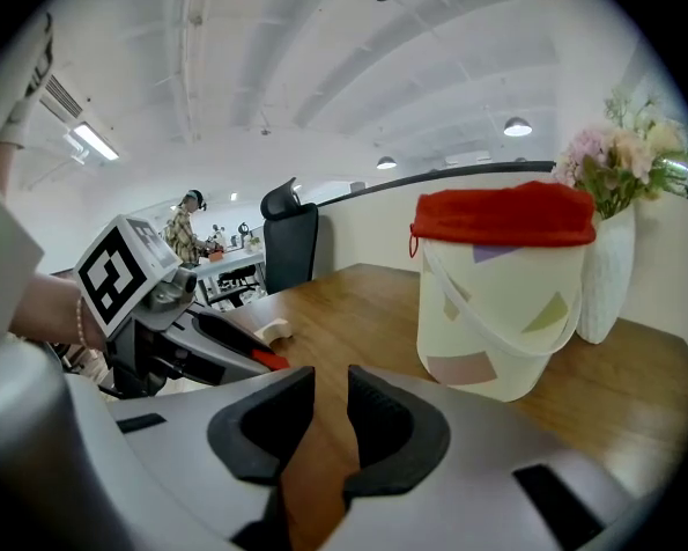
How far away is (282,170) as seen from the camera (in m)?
3.764

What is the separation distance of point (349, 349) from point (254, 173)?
180.65 inches

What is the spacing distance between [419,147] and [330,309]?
6.114 m

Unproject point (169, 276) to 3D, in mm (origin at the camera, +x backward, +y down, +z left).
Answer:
(-120, -1, 162)

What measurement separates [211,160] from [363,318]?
4.672 m

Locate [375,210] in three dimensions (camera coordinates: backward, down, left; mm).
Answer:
(-575, -222, -107)

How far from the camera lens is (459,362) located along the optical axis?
0.139 metres

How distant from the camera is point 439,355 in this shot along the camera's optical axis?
16.0 centimetres

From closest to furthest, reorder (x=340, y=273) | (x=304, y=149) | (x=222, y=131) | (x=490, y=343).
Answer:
(x=490, y=343) < (x=340, y=273) < (x=222, y=131) < (x=304, y=149)

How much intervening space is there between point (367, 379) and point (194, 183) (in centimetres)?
475.2

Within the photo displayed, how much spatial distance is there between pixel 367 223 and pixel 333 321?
0.416 metres

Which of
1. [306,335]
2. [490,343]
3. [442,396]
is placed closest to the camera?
[442,396]

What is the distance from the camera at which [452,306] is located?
0.137m

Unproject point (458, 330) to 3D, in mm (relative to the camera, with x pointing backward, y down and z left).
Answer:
(-135, 47, -101)

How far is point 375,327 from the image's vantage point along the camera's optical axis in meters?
0.291

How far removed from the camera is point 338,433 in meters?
0.130

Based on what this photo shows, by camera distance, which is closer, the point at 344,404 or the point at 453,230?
the point at 453,230

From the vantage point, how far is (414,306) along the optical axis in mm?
335

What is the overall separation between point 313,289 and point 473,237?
1.407 ft

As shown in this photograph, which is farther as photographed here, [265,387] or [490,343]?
[490,343]

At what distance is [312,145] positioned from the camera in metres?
3.832

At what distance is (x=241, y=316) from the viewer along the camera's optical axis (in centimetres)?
38.8
